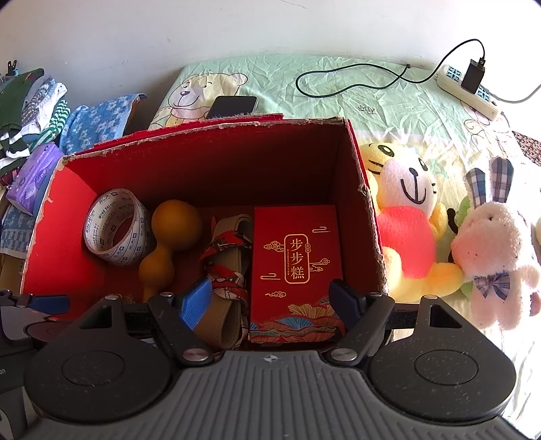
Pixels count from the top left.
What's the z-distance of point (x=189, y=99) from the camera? approximately 15.8 inches
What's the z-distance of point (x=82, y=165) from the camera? approximately 8.0 inches
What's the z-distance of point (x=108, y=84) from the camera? approximately 19.5 inches
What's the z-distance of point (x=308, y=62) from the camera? approximately 17.1 inches
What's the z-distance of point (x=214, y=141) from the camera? approximately 7.8 inches
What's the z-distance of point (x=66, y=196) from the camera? approximately 7.9 inches
